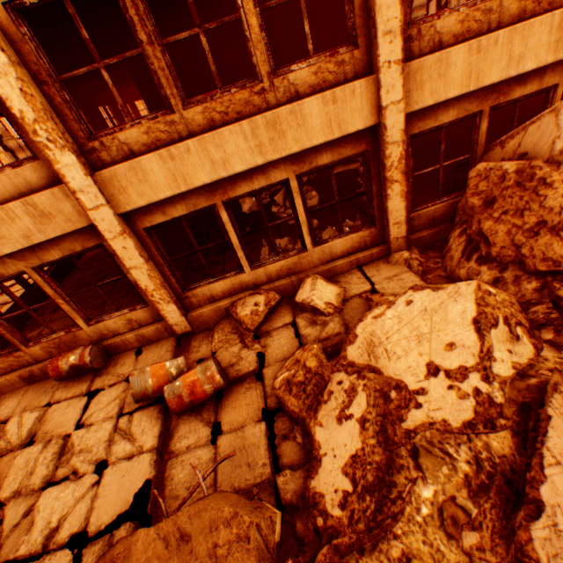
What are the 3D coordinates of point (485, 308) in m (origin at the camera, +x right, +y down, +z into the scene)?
(2.24, 0.30, 3.10)

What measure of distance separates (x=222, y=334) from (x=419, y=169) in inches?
304

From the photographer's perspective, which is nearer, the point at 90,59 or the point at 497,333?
the point at 497,333

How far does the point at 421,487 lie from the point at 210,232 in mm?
8509

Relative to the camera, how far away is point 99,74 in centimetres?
1114

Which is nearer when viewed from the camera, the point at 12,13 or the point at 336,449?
the point at 336,449

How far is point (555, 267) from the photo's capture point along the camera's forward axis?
364cm

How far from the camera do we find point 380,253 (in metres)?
6.11

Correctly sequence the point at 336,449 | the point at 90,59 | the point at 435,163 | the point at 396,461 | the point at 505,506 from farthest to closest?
the point at 90,59 > the point at 435,163 > the point at 336,449 > the point at 396,461 > the point at 505,506

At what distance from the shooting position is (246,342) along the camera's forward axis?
5.46 m

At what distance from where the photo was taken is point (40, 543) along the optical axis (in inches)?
142

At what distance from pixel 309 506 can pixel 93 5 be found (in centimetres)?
970

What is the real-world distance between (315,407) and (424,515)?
1.55 m

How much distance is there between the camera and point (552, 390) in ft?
7.64

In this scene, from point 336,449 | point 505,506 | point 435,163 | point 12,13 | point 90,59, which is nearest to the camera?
point 505,506

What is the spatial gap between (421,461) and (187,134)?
17.0 ft

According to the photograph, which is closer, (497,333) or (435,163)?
(497,333)

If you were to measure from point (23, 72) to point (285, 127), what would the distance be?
11.3ft

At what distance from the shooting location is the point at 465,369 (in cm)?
292

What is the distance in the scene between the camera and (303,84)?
4281 mm

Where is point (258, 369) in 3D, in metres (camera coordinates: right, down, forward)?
(-0.41, 1.54, 4.90)

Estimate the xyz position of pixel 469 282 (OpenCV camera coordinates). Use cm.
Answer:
(223, 2, 334)

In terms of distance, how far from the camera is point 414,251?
5.89m
